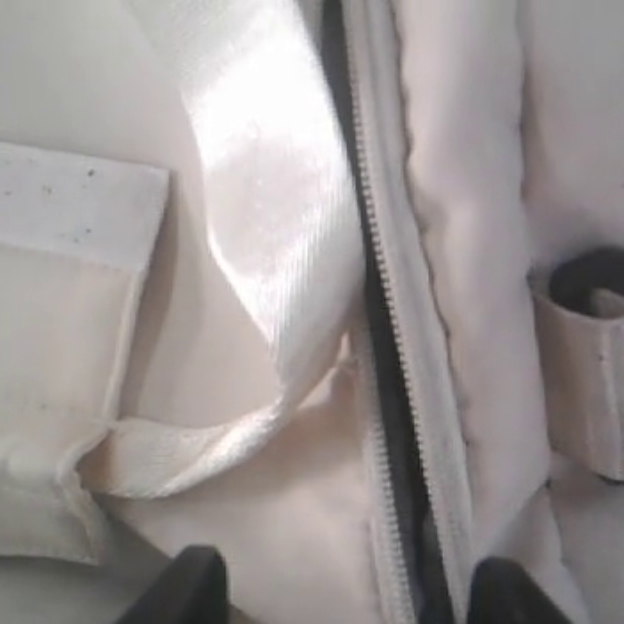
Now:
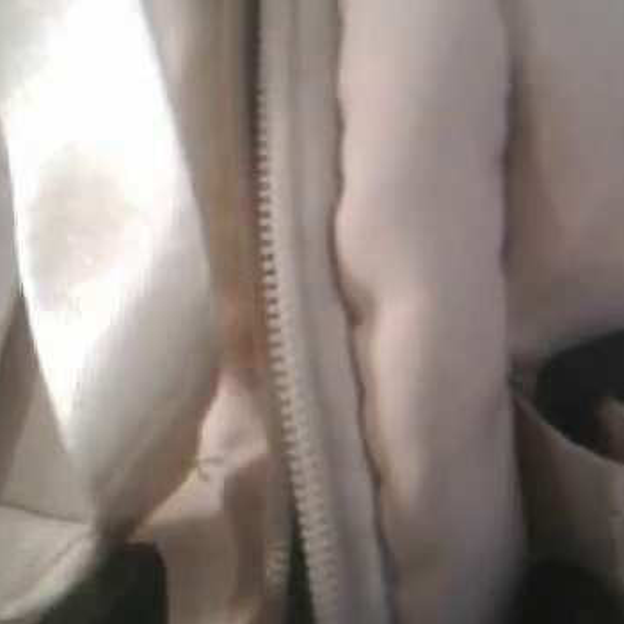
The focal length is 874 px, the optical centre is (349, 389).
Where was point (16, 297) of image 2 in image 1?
[153, 256]
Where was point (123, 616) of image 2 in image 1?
on the gripper
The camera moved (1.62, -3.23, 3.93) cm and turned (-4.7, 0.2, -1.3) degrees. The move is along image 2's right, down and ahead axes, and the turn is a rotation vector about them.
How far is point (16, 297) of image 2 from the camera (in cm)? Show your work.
Match in image 1: (153, 256)
Lens distortion: small
Without the rotation = (153, 256) rotated by (4.7, -0.2, 1.3) degrees = (151, 177)
Parallax in x = 151 - 16 = 135 px
Pixels from centre = 151 - 349 = -198 px
Depth = (focal length · move right - pixels from centre · move ahead) / parallax = (874 · 1.62 - (-198) · 3.93) / 135 = (1415.88 - (-778.14)) / 135 = 2194.02 / 135 = 16.3 cm
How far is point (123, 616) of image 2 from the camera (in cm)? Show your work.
Match in image 1: it moves with the camera, so can't triangulate
Estimated depth ≈ 9.8 cm
